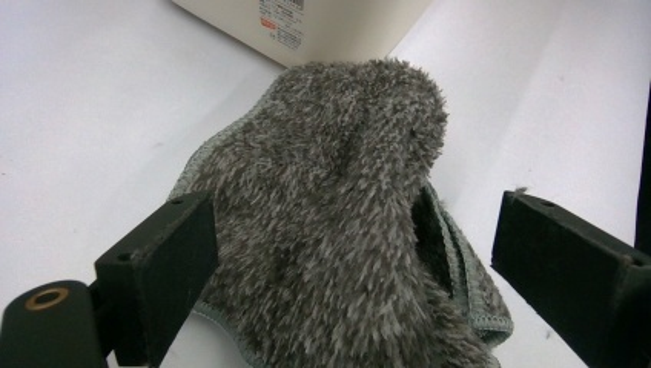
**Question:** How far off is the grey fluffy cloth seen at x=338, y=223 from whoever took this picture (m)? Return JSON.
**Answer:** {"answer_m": 0.108}

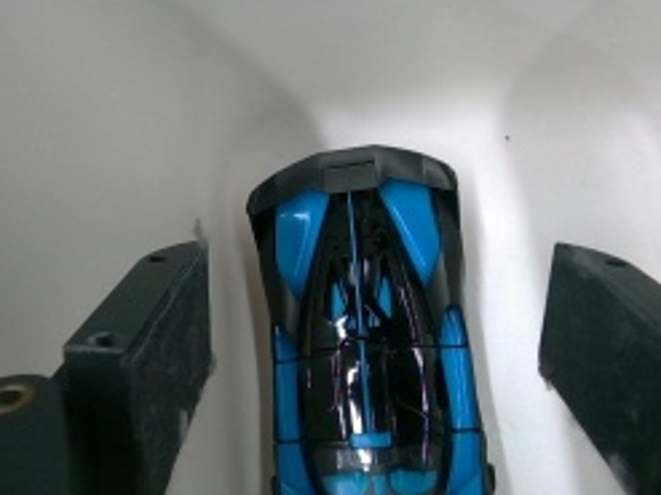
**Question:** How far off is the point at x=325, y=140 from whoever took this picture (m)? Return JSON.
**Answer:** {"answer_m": 0.232}

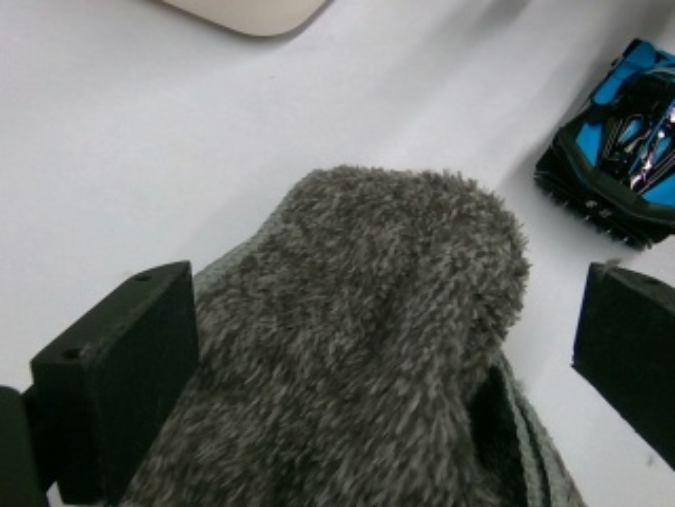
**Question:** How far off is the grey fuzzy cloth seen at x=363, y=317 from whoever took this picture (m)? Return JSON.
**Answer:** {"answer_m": 0.137}

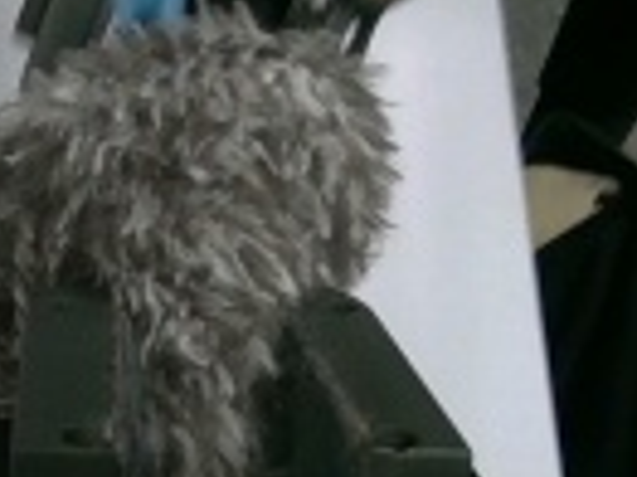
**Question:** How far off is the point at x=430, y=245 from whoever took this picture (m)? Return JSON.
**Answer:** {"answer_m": 0.294}

